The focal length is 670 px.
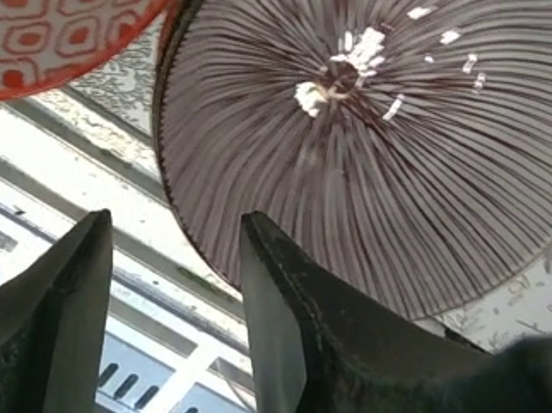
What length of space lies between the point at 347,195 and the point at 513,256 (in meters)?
0.05

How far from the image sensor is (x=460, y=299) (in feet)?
0.63

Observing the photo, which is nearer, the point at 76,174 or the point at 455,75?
the point at 455,75

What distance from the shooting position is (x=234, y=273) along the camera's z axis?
179mm

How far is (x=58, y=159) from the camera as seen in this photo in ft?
0.85

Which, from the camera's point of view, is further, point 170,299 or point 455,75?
point 170,299

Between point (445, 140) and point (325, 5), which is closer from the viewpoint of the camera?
point (325, 5)

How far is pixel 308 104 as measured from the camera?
0.21 m

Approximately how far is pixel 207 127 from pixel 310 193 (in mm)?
43

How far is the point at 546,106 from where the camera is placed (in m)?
0.18

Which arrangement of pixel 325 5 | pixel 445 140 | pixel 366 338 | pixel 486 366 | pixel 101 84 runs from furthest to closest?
pixel 101 84
pixel 445 140
pixel 325 5
pixel 366 338
pixel 486 366

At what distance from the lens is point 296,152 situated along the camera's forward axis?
209 mm

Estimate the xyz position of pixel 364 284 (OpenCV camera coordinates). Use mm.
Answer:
(24, 22, 198)

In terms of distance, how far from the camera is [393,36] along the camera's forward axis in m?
0.19

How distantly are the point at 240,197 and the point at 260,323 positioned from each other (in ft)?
0.29

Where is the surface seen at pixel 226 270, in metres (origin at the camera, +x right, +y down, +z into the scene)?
(-0.013, 0.016, 0.176)

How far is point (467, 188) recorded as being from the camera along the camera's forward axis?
7.94 inches

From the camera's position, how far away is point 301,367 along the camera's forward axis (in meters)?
0.07

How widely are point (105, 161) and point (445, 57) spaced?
0.14 meters

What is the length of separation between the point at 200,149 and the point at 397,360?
0.12 meters

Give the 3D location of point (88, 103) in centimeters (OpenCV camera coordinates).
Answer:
(-7.2, -3.9, 24.7)

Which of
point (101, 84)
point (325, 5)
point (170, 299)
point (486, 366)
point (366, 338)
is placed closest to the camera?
point (486, 366)

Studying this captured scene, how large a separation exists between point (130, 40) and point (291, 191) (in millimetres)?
94
